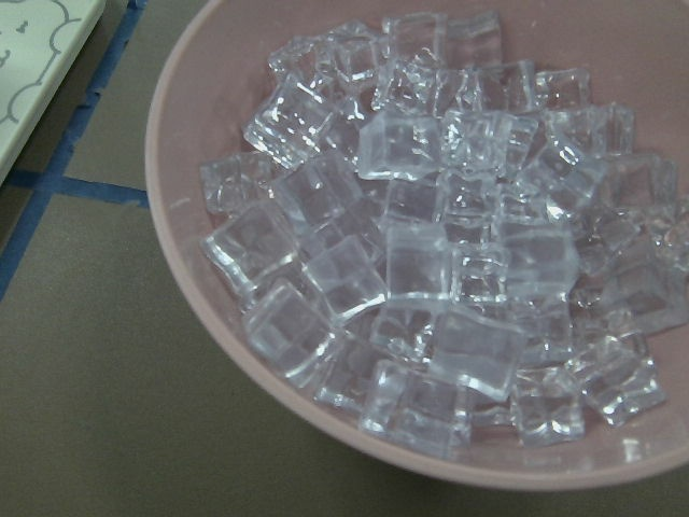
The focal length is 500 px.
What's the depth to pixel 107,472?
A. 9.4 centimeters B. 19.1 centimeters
B. 19.1 centimeters

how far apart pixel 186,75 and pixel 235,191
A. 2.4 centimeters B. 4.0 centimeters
B. 4.0 centimeters

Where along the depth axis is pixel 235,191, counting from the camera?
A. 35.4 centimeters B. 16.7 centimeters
B. 16.7 centimeters

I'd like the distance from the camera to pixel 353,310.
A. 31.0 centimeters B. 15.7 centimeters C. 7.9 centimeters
B. 15.7 centimeters

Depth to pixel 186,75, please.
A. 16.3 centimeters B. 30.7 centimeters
A. 16.3 centimeters

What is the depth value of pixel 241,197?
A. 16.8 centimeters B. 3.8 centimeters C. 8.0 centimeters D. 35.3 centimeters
A. 16.8 centimeters

